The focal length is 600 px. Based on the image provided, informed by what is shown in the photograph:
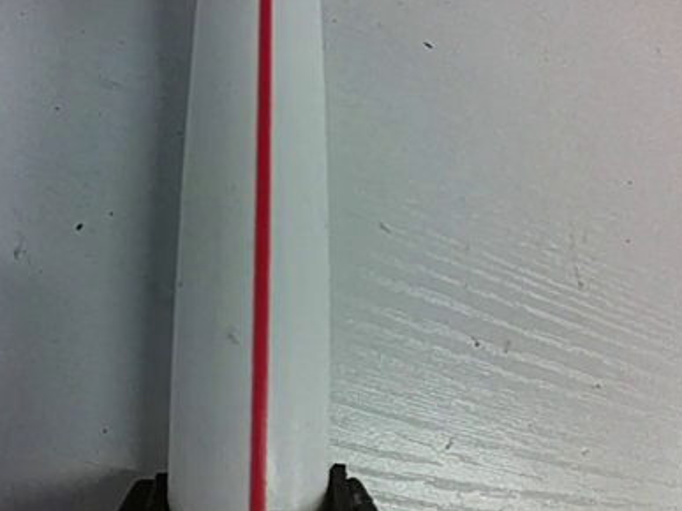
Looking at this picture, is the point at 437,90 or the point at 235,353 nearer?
the point at 235,353

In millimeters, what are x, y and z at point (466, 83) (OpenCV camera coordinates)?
(31, -41, 141)

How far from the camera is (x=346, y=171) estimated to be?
12.6cm

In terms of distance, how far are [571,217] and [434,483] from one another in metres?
0.070

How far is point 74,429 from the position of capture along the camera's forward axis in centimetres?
9.8

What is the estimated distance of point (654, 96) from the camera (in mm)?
160

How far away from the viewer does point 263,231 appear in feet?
0.330

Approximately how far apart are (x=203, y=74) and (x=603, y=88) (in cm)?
11.1

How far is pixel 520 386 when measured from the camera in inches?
4.85

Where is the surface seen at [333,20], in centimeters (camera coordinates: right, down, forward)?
(-0.1, -5.6, 13.6)

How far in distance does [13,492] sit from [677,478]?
5.78 inches

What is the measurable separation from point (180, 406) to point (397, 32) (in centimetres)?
10.1

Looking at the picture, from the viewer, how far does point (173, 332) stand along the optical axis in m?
0.100

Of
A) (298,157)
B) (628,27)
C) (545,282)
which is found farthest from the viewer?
(628,27)

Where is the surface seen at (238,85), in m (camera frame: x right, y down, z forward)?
(-0.019, -0.032, 0.108)

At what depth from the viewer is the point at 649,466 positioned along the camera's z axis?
12.7cm

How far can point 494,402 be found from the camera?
0.121 metres

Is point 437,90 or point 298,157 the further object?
point 437,90

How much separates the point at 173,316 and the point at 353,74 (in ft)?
0.222

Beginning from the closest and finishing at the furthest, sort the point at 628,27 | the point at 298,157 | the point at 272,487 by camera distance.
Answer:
the point at 272,487 < the point at 298,157 < the point at 628,27

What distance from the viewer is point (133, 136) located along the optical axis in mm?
115

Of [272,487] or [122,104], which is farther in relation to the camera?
[122,104]
